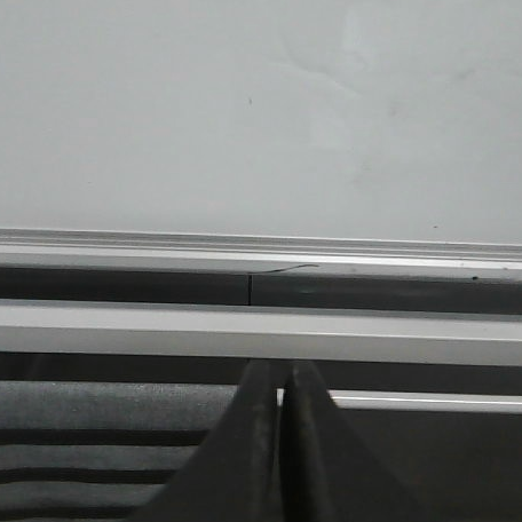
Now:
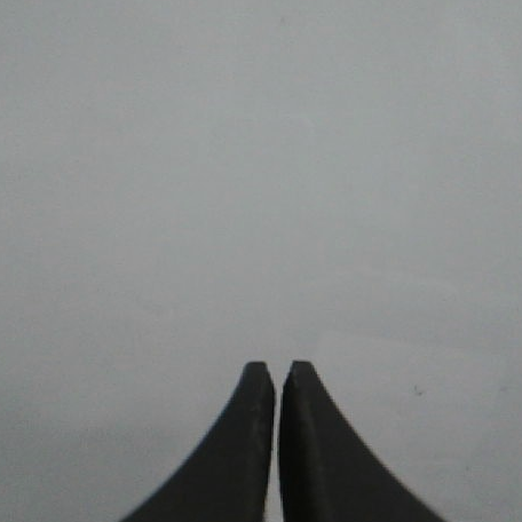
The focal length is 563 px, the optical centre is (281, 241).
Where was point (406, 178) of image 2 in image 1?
out of view
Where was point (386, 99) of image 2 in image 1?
out of view
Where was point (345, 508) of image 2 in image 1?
on the gripper
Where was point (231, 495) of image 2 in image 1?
on the gripper
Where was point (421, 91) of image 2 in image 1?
out of view
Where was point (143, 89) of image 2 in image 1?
out of view
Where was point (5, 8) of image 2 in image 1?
out of view
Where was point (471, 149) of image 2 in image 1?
out of view
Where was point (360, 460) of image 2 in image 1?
on the gripper
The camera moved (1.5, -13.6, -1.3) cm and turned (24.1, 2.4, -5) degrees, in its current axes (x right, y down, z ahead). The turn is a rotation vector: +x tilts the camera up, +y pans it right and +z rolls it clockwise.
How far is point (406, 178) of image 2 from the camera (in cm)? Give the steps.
In image 1: out of view, so can't triangulate
Depth by eye ≈ 21.6 cm
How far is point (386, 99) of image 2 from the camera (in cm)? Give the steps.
In image 1: out of view, so can't triangulate
Depth by eye ≈ 21.9 cm
